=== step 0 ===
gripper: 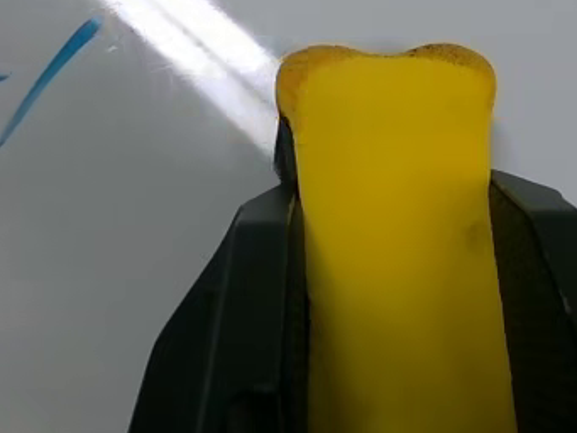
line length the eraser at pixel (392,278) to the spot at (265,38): 0.054 metres
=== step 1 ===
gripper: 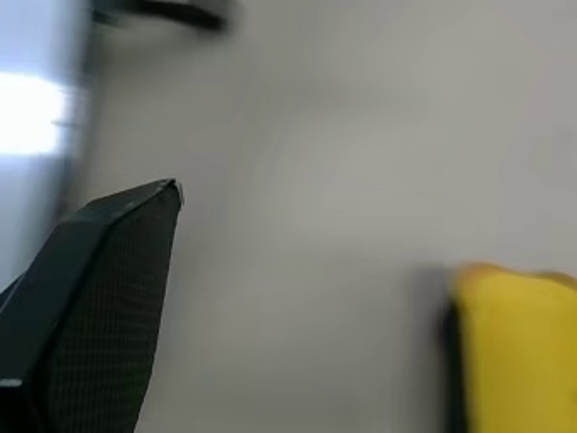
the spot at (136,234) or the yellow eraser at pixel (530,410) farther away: the yellow eraser at pixel (530,410)
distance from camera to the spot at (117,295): 0.078 metres
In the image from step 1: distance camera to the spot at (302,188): 0.237 metres
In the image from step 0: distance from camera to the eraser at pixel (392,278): 0.089 metres
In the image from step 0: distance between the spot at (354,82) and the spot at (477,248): 0.030 metres
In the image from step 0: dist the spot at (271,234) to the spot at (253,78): 0.048 metres
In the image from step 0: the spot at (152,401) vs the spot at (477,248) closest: the spot at (152,401)
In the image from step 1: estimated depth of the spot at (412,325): 0.212 metres
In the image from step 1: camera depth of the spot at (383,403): 0.197 metres
